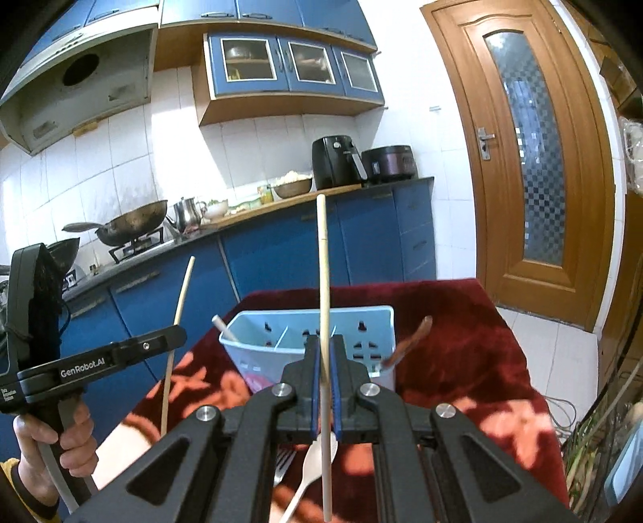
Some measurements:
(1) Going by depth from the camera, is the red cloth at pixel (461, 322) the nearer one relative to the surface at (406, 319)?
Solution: yes
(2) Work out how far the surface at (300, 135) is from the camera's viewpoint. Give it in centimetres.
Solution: 130.6 cm
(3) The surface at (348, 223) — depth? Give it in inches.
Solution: 39.0 in
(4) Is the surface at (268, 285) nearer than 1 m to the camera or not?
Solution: yes
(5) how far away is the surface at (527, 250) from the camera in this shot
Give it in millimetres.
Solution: 993 mm
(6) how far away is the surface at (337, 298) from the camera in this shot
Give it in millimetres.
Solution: 528 mm
